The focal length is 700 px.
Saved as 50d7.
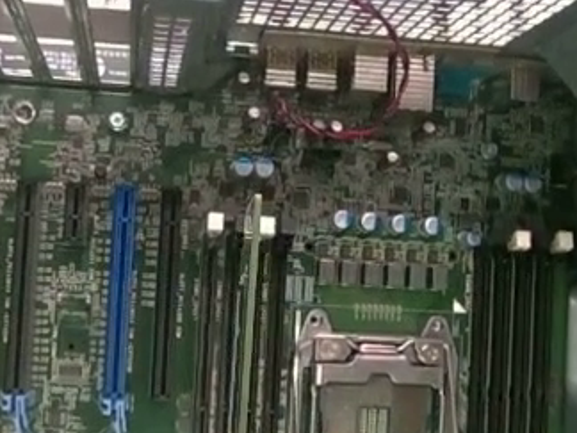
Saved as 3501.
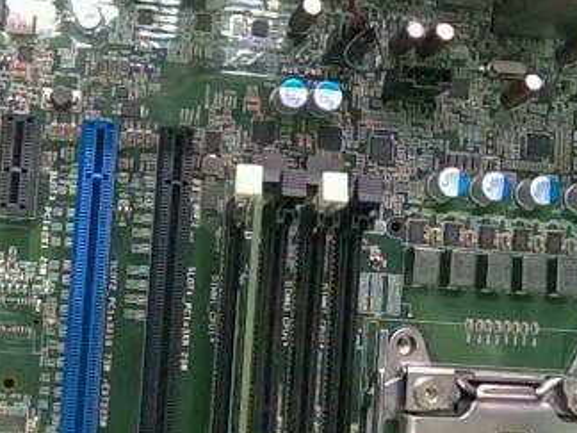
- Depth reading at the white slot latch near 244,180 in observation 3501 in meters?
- The depth at the white slot latch near 244,180 in observation 3501 is 0.177m.
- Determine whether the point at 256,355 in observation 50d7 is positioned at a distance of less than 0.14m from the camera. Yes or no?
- no
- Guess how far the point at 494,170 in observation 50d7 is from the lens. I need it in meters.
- The camera is separated from the point at 494,170 in observation 50d7 by 0.343m.
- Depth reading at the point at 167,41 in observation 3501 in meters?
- Looking through the camera, the point at 167,41 in observation 3501 is about 0.194m away.
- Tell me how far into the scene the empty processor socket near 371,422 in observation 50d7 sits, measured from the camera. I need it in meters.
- The camera is separated from the empty processor socket near 371,422 in observation 50d7 by 0.316m.
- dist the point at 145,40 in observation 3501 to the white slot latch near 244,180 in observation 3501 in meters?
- The straight-line distance between the point at 145,40 in observation 3501 and the white slot latch near 244,180 in observation 3501 is 0.051m.
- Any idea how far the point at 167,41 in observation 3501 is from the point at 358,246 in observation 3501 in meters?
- The real-world distance between the point at 167,41 in observation 3501 and the point at 358,246 in observation 3501 is approximately 0.077m.
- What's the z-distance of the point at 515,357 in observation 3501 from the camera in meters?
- Measured from the camera, the point at 515,357 in observation 3501 is 0.206m away.
